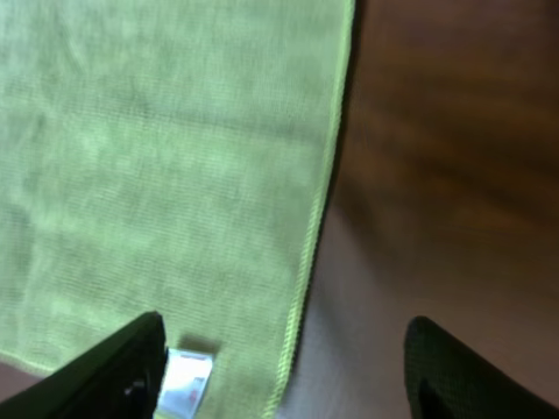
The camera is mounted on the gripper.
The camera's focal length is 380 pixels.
Question: Horizontally in the frame, is the hand to the right or left of the tag near <189, 364>?
Options: left | right
Answer: right

Question: Keeping the gripper still, would the green cloth near <127, 120> need to go left to be in line with it?
Options: Yes | No
Answer: No

Question: With respect to the picture, does the green cloth near <127, 120> head down or up to reach the tag near <189, 364>?
Options: up | down
Answer: down

Question: Would advancing the gripper 20 cm along its pointing direction leave the fingertips short of the point level with the green cloth near <127, 120>?
Options: No | Yes
Answer: No

Question: Is it true that advancing the gripper 8 cm would make its fingertips overshoot the tag near <189, 364>?
Options: Yes | No
Answer: Yes

